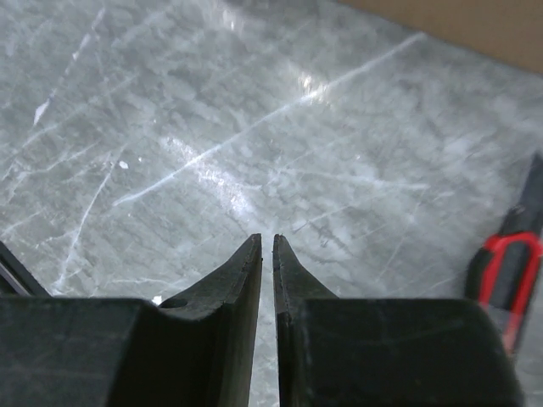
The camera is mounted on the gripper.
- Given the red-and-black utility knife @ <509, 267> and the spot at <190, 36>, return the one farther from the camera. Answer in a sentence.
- For the red-and-black utility knife @ <509, 267> versus the spot at <190, 36>, the deeper object is the spot at <190, 36>.
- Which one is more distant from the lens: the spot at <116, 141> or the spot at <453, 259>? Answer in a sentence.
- Out of the spot at <116, 141> and the spot at <453, 259>, the one further from the camera is the spot at <116, 141>.
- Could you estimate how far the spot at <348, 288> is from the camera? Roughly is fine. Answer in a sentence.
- Looking through the camera, the spot at <348, 288> is about 22 centimeters away.
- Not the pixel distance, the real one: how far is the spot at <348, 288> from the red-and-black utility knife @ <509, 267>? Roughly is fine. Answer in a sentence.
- distance from the spot at <348, 288> to the red-and-black utility knife @ <509, 267> is roughly 10 centimeters
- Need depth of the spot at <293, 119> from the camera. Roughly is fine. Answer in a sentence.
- From the lens, the spot at <293, 119> is about 22 centimeters away.
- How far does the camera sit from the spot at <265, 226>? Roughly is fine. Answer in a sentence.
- The image puts the spot at <265, 226> at a depth of 23 centimeters.
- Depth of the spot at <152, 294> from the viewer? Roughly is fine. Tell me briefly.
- The depth at the spot at <152, 294> is 26 centimeters.
